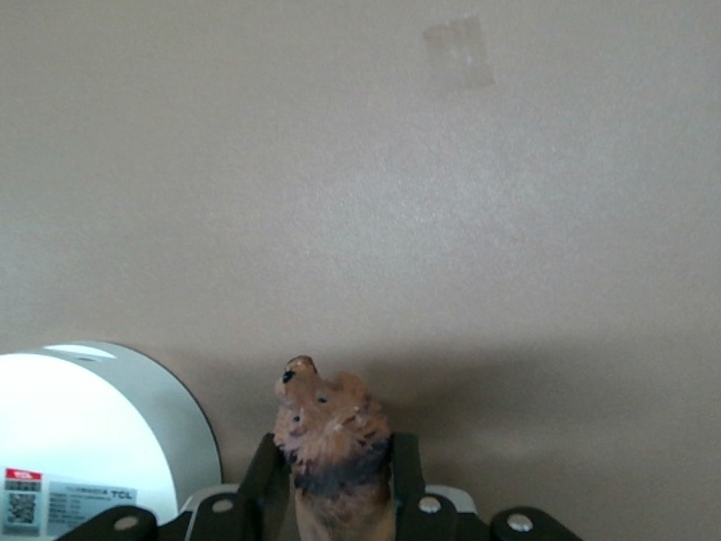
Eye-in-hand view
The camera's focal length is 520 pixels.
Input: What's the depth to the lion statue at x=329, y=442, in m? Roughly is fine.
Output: approx. 0.14 meters
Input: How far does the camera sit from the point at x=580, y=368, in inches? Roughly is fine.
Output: approx. 8 inches
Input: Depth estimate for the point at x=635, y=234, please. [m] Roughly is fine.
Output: approx. 0.19 meters
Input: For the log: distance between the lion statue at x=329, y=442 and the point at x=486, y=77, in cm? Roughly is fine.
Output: approx. 15 centimeters
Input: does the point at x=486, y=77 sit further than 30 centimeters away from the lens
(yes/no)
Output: no
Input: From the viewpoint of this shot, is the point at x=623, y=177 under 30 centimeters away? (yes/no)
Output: yes
